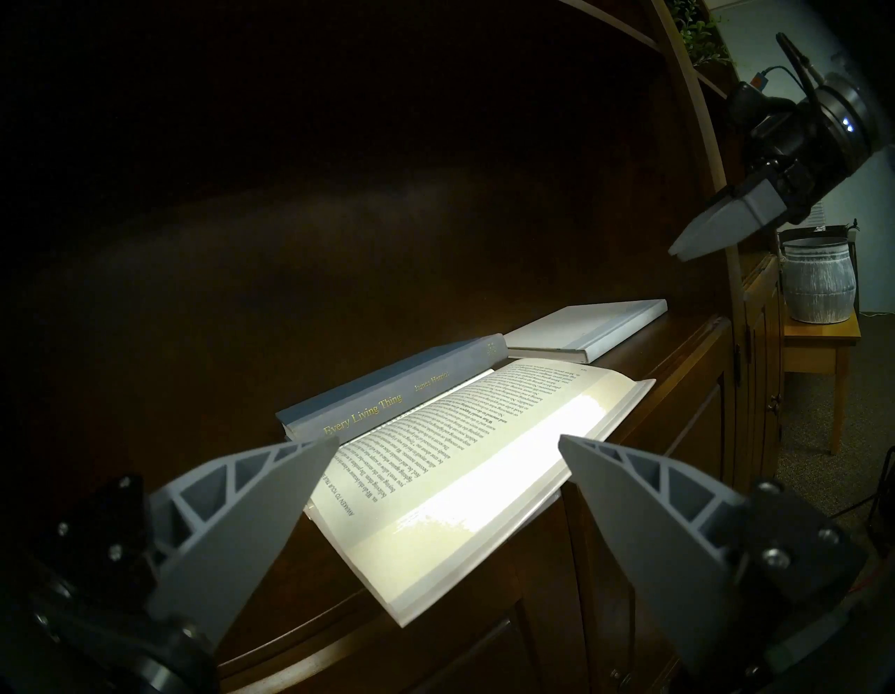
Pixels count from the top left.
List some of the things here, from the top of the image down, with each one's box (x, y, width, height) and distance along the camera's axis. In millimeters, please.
- white book: [505, 299, 162, 64], 464 mm
- blue hardcover book: [277, 334, 231, 109], 295 mm
- open book: [306, 359, 348, 267], 174 mm

